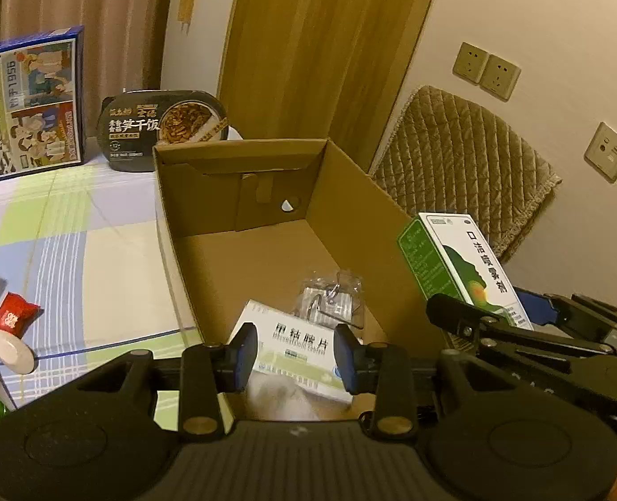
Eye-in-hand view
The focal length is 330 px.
[request] depth from camera for the spot at pixel (411,150)
(1) 30 inches (2) 15 inches
[reply] (1)
[request] Measure how far the spot at pixel (253,196) and the spot at pixel (262,55) are from each other.
(1) 21 inches (2) 15 inches
[reply] (2)
[request] What's the depth to the spot at pixel (407,292)?
(1) 25 inches (2) 13 inches
[reply] (2)
[request] Report the depth value at the spot at pixel (68,82).
(1) 25 inches (2) 7 inches (3) 13 inches (4) 47 inches
[reply] (3)
[request] what depth is the spot at pixel (253,196) at
(1) 55 inches (2) 29 inches (3) 15 inches
[reply] (3)
[request] What's the extra depth of the spot at pixel (262,55) beyond the spot at pixel (500,397)?
(1) 20 inches (2) 52 inches (3) 32 inches (4) 13 inches
[reply] (1)
[request] Tell me the distance from the camera to the spot at pixel (303,347).
(1) 83 inches (2) 22 inches (3) 43 inches (4) 11 inches
[reply] (4)
